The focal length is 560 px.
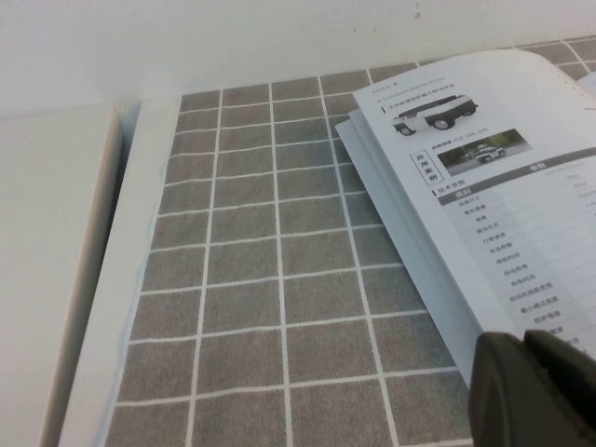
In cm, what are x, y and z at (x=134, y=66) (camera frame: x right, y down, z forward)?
(-16.1, -16.6, 57.0)

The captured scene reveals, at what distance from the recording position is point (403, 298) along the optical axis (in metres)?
0.335

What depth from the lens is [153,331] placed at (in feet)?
1.106

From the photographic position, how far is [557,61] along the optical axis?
56.0 centimetres

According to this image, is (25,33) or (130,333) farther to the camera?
(25,33)

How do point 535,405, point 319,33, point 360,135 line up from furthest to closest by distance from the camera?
point 319,33 → point 360,135 → point 535,405

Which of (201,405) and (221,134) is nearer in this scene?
(201,405)

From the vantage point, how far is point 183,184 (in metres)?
0.460

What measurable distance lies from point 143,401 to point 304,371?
8.6cm

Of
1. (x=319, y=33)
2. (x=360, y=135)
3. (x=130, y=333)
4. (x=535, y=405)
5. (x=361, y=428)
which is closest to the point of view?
(x=535, y=405)

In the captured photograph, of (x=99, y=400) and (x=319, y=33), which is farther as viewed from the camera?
(x=319, y=33)

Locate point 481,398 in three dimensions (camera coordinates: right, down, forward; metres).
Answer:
(0.035, 0.031, 0.106)

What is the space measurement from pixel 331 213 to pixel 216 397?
0.165 m

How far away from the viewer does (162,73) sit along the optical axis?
57.8 centimetres

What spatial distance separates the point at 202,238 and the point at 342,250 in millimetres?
101

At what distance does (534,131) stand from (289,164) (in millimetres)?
188

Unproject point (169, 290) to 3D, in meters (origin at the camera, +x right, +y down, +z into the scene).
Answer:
(-0.081, 0.038, 0.364)

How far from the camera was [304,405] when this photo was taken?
286mm

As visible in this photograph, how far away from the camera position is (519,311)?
0.288 metres

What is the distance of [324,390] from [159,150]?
0.301 m

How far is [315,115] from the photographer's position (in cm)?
53.1

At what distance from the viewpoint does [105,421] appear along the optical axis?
0.965 feet

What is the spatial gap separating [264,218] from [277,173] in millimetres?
60
